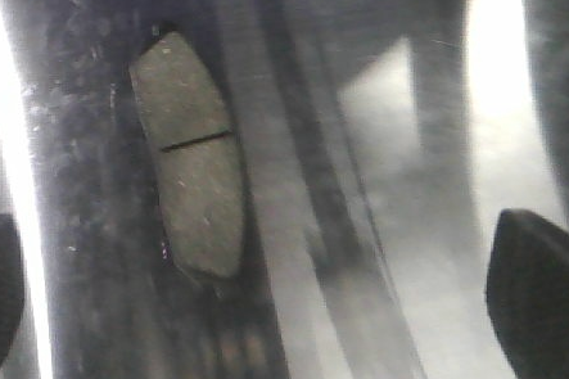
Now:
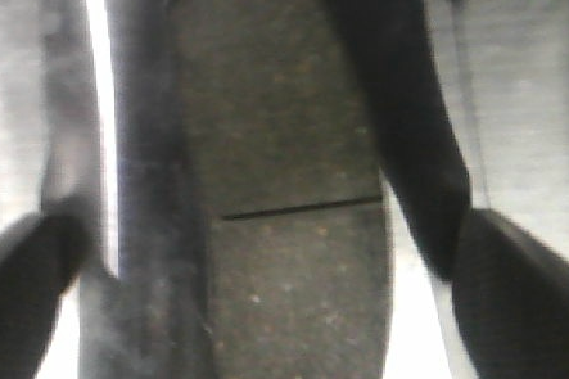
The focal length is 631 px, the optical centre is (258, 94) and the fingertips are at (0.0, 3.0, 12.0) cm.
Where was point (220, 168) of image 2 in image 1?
[160, 125]
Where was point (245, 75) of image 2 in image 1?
[168, 84]
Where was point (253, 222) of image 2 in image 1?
[176, 148]
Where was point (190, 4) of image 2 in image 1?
[143, 59]
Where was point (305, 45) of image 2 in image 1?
[191, 70]
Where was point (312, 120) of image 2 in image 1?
[197, 99]
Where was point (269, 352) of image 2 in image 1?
[190, 208]
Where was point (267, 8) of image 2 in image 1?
[173, 57]
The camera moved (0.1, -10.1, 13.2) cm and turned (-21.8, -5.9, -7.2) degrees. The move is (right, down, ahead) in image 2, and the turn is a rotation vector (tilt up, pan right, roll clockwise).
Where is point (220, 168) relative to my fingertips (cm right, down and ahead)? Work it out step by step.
Match in image 1: (160, 125)
Lens distortion: small
Without the rotation = (160, 125) rotated by (21.8, 5.9, 7.2) degrees = (235, -131)
Parallax in y = -131 - 168 = -299 px
Pixels from centre = -131 - 94 = -225 px
Depth = (focal length × move down - pixels from centre × move ahead) / parallax = (631 × (-10.1) - (-225) × 13.2) / (-299) = (-6373.1 - (-2970)) / (-299) = -3403.1 / (-299) = 11.4 cm
Right of the camera = (x - centre x) × depth / focal length = (220 - 258) × 11.4 / 631 = -0.7 cm
Down from the camera = (y - centre y) × depth / focal length = (168 - 94) × 11.4 / 631 = 1.3 cm
Offset = (right, down, depth) - fingertips = (-0.7, 1.3, 11.4) - (0.0, 3.0, 12.0) = (-0.7, -1.7, -0.6) cm
Is that point where the fingertips would close? maybe
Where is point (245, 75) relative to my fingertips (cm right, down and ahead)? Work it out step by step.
Match in image 1: (168, 84)
Lens distortion: small
Without the rotation = (168, 84) rotated by (21.8, 5.9, 7.2) degrees = (247, -177)
Parallax in y = -177 - 75 = -252 px
Pixels from centre = -177 - 94 = -271 px
Depth = (focal length × move down - pixels from centre × move ahead) / parallax = (631 × (-10.1) - (-271) × 13.2) / (-252) = (-6373.1 - (-3577.2)) / (-252) = -2795.9 / (-252) = 11.1 cm
Right of the camera = (x - centre x) × depth / focal length = (245 - 258) × 11.1 / 631 = -0.2 cm
Down from the camera = (y - centre y) × depth / focal length = (75 - 94) × 11.1 / 631 = -0.3 cm
Offset = (right, down, depth) - fingertips = (-0.2, -0.3, 11.1) - (0.0, 3.0, 12.0) = (-0.2, -3.3, -0.9) cm
Is that point where the fingertips would close? no
